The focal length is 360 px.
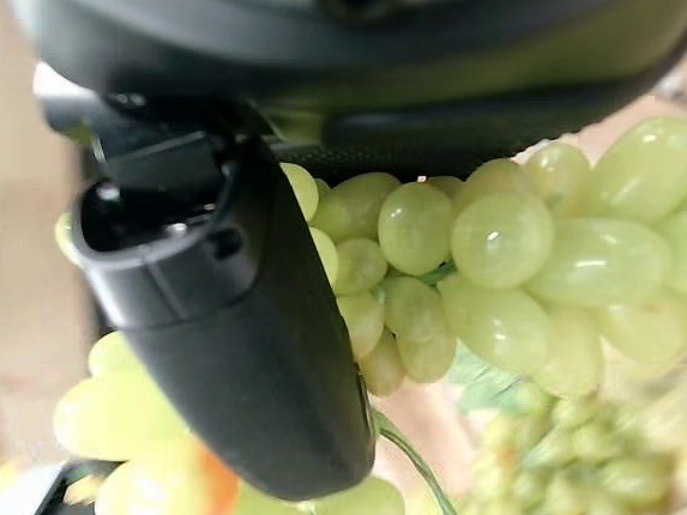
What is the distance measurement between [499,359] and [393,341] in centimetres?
2.9

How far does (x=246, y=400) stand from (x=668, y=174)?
0.108m

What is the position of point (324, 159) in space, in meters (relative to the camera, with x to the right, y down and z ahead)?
(-0.005, -0.024, 0.089)

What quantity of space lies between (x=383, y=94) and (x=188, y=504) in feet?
0.280

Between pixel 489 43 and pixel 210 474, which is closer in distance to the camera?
pixel 489 43

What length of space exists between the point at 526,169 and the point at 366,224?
0.147 ft

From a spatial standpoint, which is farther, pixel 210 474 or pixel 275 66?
pixel 210 474

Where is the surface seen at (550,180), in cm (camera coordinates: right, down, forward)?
(5.5, -2.1, 9.6)

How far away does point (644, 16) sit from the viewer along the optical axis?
0.043 m

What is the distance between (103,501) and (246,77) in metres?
0.108

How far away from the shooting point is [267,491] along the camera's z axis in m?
0.071

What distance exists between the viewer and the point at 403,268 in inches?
3.94

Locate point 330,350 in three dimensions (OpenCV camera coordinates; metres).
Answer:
(-0.002, 0.018, 0.068)

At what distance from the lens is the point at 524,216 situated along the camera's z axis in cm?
8.0

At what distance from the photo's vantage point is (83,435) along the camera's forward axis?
87mm

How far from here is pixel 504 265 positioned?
0.082m

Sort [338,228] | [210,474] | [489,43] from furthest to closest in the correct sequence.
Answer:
[338,228], [210,474], [489,43]

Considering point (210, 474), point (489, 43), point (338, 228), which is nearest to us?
point (489, 43)

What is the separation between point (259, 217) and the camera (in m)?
0.055

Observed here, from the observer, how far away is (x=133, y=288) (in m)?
0.050

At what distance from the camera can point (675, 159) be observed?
86mm

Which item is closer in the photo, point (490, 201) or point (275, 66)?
point (275, 66)

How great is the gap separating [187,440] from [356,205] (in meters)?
0.073
